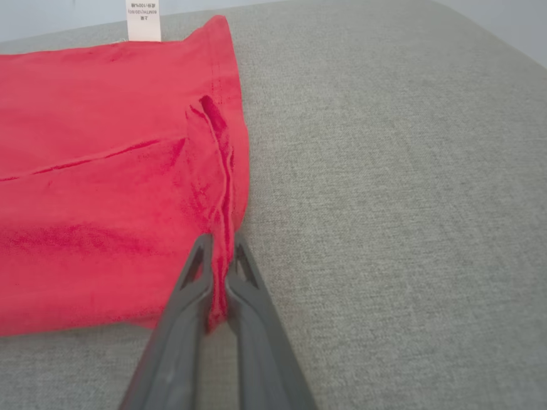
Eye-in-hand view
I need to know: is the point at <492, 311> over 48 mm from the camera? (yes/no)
yes
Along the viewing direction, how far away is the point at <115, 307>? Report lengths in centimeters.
Roughly 10 cm.
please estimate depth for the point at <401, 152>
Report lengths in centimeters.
The depth is 17 cm.
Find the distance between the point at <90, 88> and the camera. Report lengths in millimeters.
Close to 197 mm.
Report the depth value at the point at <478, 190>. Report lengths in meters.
It's 0.16 m away.
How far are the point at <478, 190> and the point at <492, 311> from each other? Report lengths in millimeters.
I get 61 mm.
